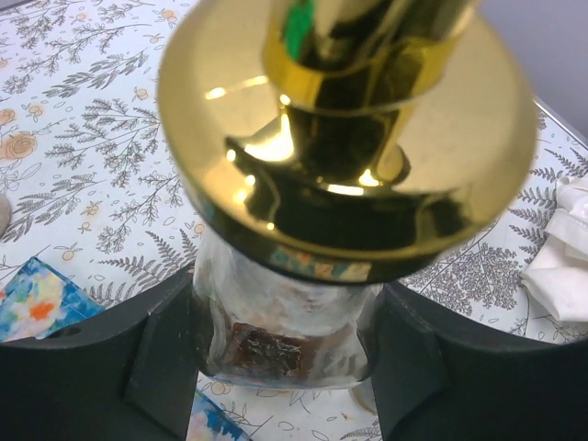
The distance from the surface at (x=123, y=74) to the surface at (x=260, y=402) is thirty-three centimetres.
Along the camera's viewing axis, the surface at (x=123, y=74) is thirty-six centimetres out.
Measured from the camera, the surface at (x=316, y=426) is twenty-five centimetres away.
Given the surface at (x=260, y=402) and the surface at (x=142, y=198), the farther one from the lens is the surface at (x=142, y=198).
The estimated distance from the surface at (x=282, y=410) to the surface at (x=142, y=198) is twenty centimetres.
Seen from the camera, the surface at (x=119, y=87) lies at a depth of thirty-six centimetres.
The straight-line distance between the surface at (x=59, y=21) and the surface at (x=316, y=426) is forty-seven centimetres.
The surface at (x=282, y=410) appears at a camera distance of twenty-five centimetres.
